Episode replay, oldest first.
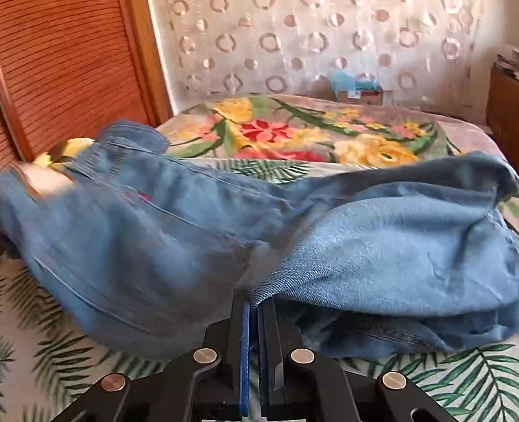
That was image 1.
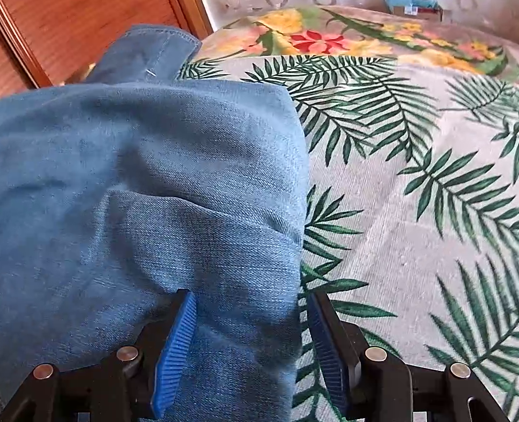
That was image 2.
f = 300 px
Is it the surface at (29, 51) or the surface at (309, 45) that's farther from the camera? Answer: surface at (309, 45)
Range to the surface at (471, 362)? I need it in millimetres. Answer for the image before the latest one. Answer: 157
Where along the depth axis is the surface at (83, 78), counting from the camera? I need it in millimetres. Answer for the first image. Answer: 875
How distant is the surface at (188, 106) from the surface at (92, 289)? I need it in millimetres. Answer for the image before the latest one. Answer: 2251
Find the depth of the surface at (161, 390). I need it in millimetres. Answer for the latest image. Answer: 68
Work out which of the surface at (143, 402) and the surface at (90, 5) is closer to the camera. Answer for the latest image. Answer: surface at (143, 402)
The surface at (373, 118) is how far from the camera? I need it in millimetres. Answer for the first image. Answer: 1153
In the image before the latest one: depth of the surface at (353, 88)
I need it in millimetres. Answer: 1657
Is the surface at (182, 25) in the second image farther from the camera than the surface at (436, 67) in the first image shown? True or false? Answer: False.
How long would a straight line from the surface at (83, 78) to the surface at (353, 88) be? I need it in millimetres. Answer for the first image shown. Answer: 1476
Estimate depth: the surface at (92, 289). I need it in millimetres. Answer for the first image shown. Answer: 195
